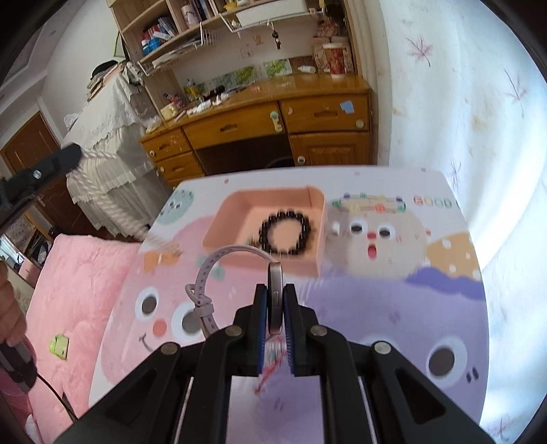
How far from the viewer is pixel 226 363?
61 millimetres

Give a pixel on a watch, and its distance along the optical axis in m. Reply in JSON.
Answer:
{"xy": [275, 294], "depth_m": 0.107}

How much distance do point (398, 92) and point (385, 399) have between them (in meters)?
0.49

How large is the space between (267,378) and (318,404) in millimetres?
70

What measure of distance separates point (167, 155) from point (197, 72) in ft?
2.14

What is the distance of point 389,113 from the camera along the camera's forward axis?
389mm

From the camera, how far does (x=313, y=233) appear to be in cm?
32.2

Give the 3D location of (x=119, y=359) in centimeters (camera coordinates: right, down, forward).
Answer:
(-29.1, 23.5, 25.9)

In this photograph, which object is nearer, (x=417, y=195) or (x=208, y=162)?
(x=417, y=195)

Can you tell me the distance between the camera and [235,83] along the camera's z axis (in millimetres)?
1079

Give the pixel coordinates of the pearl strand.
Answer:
[114, 211]

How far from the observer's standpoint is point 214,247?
12.83 inches

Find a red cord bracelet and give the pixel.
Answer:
(270,369)

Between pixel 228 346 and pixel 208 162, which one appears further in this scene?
pixel 208 162

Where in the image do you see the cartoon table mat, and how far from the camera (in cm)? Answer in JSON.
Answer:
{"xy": [393, 307], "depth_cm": 22.1}

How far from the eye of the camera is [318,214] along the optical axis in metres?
0.34

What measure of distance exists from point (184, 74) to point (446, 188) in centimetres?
158.7

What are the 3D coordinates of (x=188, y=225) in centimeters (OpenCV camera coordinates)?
(-18.2, -2.0, 42.1)

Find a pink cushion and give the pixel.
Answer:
(68, 290)

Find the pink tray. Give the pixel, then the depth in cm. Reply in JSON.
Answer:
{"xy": [274, 195], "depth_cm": 35.4}

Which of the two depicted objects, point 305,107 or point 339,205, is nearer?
point 339,205

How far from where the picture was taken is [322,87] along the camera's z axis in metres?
0.63

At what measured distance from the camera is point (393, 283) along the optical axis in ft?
0.79
